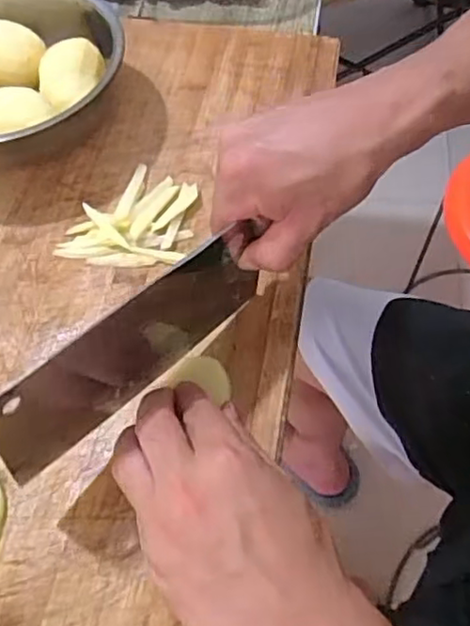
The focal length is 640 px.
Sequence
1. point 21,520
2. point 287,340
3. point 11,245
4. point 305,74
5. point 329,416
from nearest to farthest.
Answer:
point 21,520 → point 287,340 → point 11,245 → point 305,74 → point 329,416

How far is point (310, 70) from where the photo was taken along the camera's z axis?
21.57 inches

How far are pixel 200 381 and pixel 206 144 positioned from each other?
204 mm

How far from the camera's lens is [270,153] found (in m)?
0.333

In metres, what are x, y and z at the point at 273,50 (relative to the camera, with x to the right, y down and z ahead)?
(0.035, -0.238, 0.558)

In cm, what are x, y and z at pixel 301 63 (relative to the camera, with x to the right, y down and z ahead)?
(6.0, -22.3, 55.0)

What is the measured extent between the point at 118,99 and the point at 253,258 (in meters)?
0.241

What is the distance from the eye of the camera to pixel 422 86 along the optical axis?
0.336 meters

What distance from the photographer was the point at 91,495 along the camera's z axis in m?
0.382

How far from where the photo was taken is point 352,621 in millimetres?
304

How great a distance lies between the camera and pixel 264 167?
33.3cm

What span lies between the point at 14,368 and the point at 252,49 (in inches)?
13.33

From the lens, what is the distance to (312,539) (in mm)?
317

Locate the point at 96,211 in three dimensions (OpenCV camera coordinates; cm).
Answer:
(-9.8, -7.6, 47.0)

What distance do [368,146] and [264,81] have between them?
0.246m

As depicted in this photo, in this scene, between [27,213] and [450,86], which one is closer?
[450,86]

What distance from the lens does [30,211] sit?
487mm

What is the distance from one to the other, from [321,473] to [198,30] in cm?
71.3

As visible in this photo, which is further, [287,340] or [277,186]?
[287,340]

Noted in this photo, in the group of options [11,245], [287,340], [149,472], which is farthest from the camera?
[11,245]

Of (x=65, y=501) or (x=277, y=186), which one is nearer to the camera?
(x=277, y=186)

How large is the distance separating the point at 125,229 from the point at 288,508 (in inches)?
9.29

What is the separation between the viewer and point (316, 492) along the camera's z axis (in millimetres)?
1083
